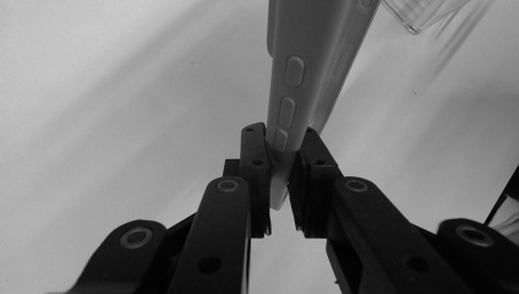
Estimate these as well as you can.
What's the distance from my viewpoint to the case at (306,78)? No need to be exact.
roughly 65 mm

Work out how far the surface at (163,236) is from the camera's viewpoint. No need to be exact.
roughly 60 mm

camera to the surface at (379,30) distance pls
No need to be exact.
roughly 229 mm

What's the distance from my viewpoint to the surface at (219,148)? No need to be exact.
roughly 186 mm

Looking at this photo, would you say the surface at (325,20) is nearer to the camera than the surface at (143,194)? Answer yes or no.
yes

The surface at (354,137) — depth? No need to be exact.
roughly 210 mm

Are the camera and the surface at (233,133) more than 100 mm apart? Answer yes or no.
yes

